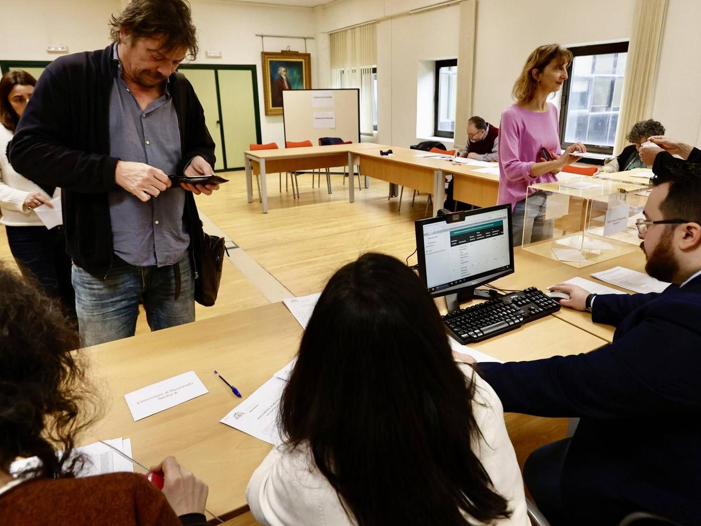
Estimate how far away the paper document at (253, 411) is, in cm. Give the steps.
Opposite edges: (274, 376), (274, 445)
Real size: about 17.3 cm
Size in the image = 445 - 376 = 69 px
Focal length: about 450 px
Depth = focal length * real size / size in the image = 450 * 17.3 / 69 = 112.8 cm
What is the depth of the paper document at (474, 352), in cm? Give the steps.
Opposite edges: (448, 337), (499, 361)
Real size: about 17.6 cm
Size in the image = sqrt((499 - 448)^2 + (361 - 337)^2) = 56 px
Depth = focal length * real size / size in the image = 450 * 17.6 / 56 = 141.4 cm
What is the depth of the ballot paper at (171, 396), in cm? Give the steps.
Opposite edges: (128, 408), (200, 379)
Real size: about 20.6 cm
Size in the image = sqrt((200 - 128)^2 + (408 - 379)^2) = 78 px
Depth = focal length * real size / size in the image = 450 * 20.6 / 78 = 118.8 cm
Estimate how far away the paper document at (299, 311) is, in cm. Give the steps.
Opposite edges: (282, 302), (317, 302)
Real size: about 12.9 cm
Size in the image = 317 - 282 = 35 px
Depth = focal length * real size / size in the image = 450 * 12.9 / 35 = 165.9 cm
